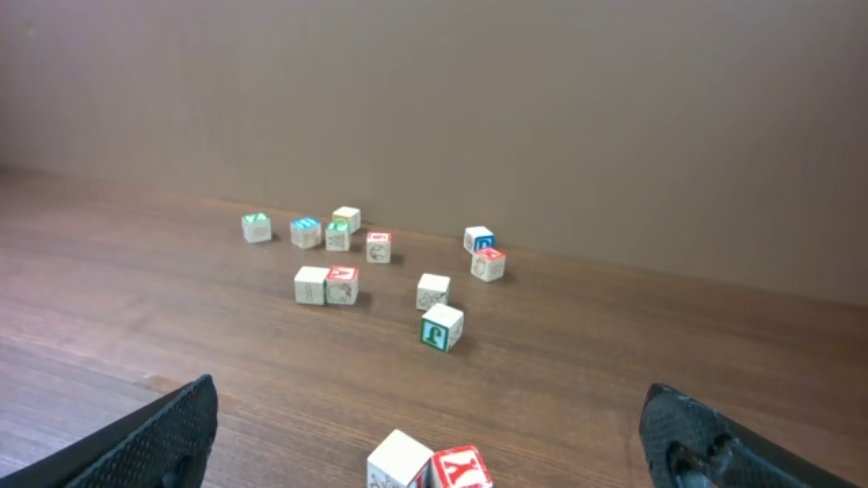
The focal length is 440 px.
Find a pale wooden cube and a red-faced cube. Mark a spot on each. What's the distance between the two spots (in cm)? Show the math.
Pale wooden cube: pixel (312, 275), depth ≈ 45.9 cm
Red-faced cube: pixel (459, 469), depth ≈ 26.2 cm
Offset across the image ≈ 17.2 cm
Depth offset = 45.9 - 26.2 = 19.7 cm
Straight-line distance = √(offset across the image² + depth offset²) = √(17.2² + 19.7²) = 26.2 cm
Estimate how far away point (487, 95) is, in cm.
56.0
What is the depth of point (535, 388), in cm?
37.2
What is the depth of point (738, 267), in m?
0.566
